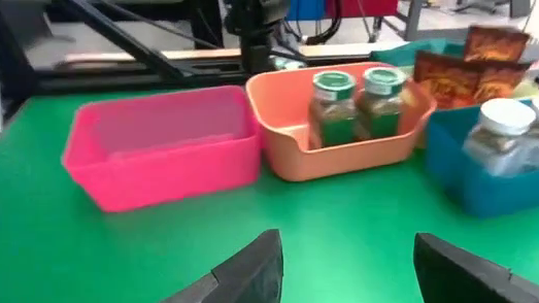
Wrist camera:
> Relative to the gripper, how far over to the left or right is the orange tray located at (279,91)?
63 mm left
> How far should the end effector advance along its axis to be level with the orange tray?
approximately 359 mm
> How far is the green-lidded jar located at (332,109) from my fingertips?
approximately 259 mm
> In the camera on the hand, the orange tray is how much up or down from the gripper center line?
21 mm up
